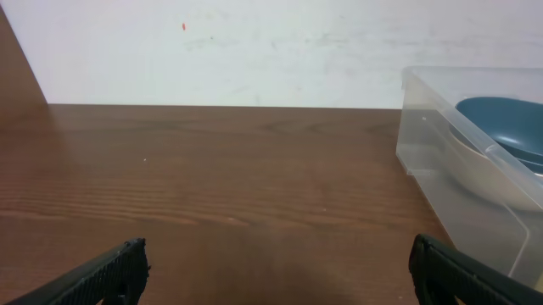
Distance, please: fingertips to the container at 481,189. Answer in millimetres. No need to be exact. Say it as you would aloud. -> Two hundred thirty-eight millimetres
